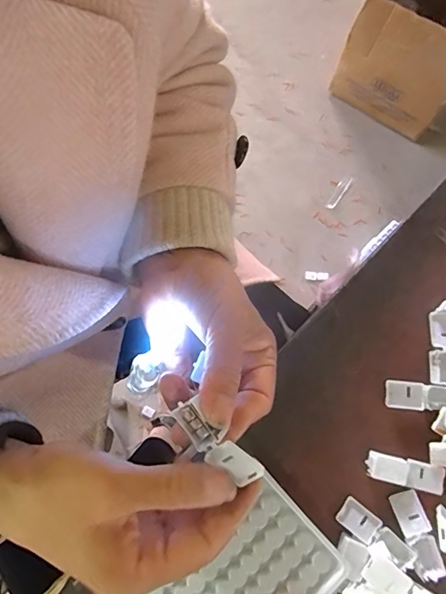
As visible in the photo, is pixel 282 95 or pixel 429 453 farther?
pixel 282 95

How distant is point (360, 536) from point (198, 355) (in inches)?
7.16

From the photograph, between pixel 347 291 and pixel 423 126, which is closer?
pixel 347 291

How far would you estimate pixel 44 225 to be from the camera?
229 mm

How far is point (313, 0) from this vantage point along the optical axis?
1.27 m

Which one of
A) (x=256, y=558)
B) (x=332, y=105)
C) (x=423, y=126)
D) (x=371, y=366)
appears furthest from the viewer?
(x=332, y=105)

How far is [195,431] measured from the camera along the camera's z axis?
235 millimetres

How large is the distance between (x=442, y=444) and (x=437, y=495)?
38 mm

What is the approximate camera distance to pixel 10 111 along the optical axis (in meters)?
0.18

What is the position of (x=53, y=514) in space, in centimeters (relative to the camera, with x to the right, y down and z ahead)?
(-7.9, 10.1, 20.6)

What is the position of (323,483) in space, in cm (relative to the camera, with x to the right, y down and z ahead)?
(7.4, 13.8, 33.3)

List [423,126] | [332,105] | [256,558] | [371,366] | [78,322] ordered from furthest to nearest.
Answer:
1. [332,105]
2. [423,126]
3. [371,366]
4. [256,558]
5. [78,322]

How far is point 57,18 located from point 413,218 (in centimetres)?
29.9

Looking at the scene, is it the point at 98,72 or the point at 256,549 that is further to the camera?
the point at 256,549

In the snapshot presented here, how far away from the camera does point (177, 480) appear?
217mm

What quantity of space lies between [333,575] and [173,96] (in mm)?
346

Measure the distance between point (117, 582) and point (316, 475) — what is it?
0.17 metres

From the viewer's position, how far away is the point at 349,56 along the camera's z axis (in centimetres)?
105.1

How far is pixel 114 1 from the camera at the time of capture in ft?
0.66

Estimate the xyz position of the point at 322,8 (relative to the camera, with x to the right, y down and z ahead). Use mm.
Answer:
(288, -835, 1256)

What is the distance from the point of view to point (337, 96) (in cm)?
116.9

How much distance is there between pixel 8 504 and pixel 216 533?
105 mm

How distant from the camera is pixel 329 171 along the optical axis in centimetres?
114.9
